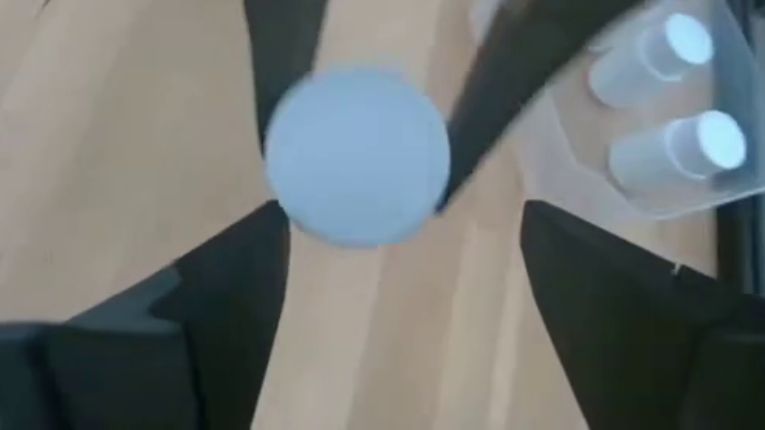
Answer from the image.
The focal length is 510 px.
If the gripper moves 430 mm in the direction it points, is it still short of the basket at (x=764, y=129), or not? True or false?
False
How far left or right should I steer the arm to line up with the basket at (x=764, y=129)? No need to be exact.
Right: 243 mm
